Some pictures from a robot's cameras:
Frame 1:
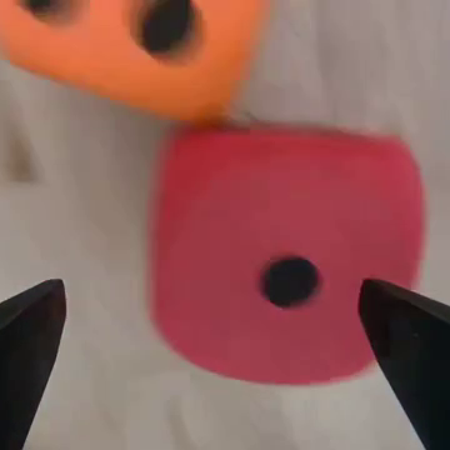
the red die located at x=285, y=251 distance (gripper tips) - 3 cm
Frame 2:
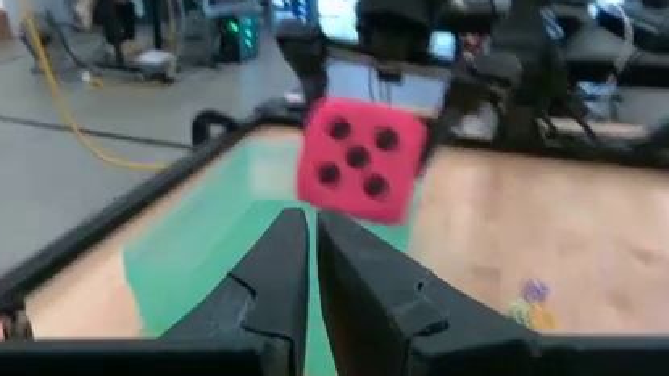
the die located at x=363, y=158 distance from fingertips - 26 cm
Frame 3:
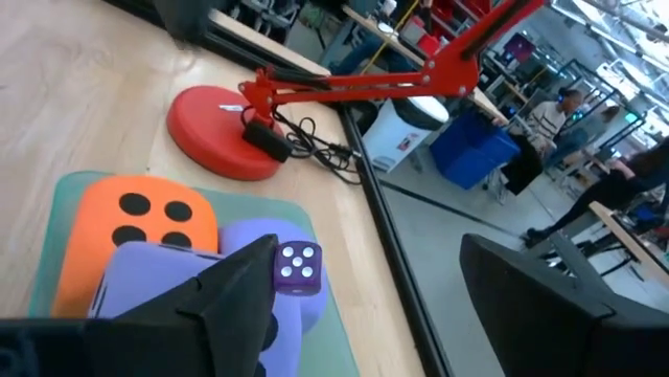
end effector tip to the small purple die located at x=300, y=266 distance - 2 cm
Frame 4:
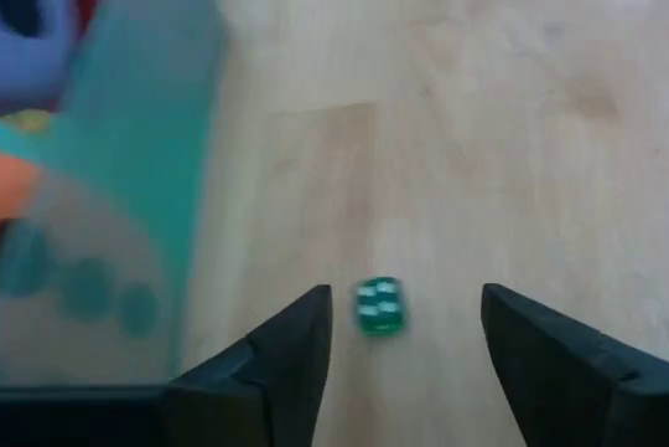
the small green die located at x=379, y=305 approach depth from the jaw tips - 1 cm
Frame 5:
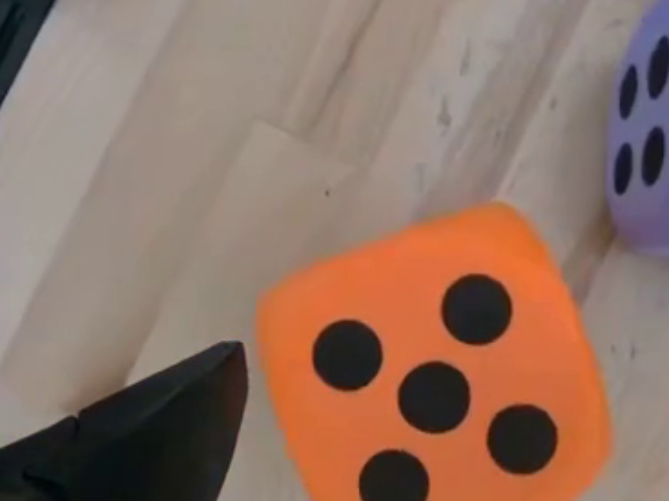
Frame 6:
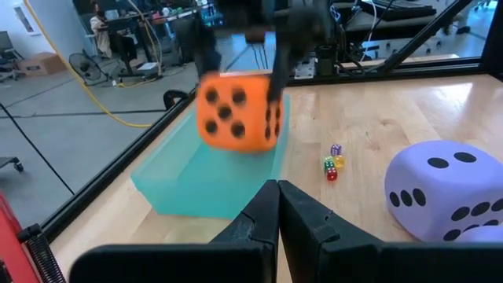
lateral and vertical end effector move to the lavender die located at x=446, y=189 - Right by 15 cm, down by 5 cm
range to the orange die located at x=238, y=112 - 27 cm
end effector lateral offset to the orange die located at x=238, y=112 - Left by 3 cm
